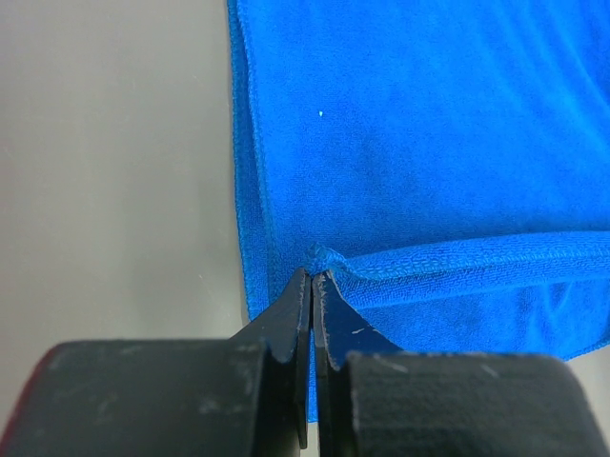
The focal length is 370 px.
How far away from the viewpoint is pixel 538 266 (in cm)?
19.1

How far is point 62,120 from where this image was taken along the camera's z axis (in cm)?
17.9

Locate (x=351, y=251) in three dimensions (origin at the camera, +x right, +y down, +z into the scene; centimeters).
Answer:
(2.3, 1.2, 20.4)

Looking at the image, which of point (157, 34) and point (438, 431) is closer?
point (438, 431)

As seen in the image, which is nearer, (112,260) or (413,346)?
(112,260)

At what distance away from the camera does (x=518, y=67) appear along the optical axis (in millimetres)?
245

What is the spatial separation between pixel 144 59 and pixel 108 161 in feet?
0.184

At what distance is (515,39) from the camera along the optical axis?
245mm

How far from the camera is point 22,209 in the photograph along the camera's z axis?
17.3cm

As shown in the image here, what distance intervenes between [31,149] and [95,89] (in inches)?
1.65

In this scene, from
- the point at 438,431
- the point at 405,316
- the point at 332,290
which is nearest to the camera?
the point at 438,431

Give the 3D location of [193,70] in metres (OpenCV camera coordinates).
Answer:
(-0.063, -0.085, 0.198)

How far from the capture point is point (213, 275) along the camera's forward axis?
20.1 cm

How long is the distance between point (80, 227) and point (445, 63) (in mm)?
225

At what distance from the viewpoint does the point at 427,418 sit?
0.030m

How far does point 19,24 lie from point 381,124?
0.186 m

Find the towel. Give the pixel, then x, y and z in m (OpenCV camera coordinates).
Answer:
(429, 143), at (0.071, -0.051, 0.222)

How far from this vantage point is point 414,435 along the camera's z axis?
0.029 metres
